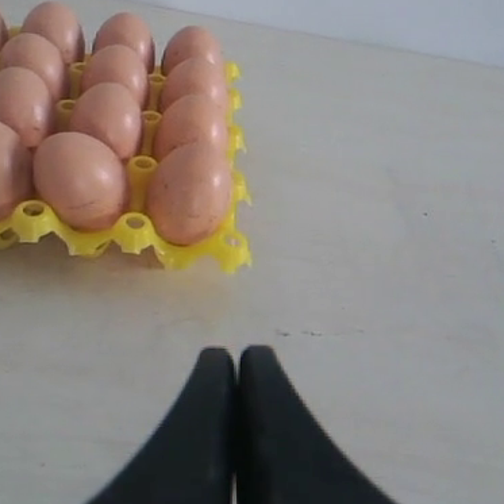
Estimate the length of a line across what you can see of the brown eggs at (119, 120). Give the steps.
True size ≈ 3.8 cm
Edges: (80, 98), (141, 133)
Apparent size = √((141 - 80)² + (133 - 98)²) = 70 px
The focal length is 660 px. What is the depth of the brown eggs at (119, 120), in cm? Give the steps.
Distance = focal length × true size / apparent size = 660 × 3.8 / 70 = 35.8 cm
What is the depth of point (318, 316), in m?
0.366
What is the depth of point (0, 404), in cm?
29.4
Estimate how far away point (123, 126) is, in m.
0.367
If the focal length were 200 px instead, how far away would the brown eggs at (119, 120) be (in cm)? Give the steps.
Distance = focal length × true size / apparent size = 200 × 3.8 / 70 = 10.9 cm
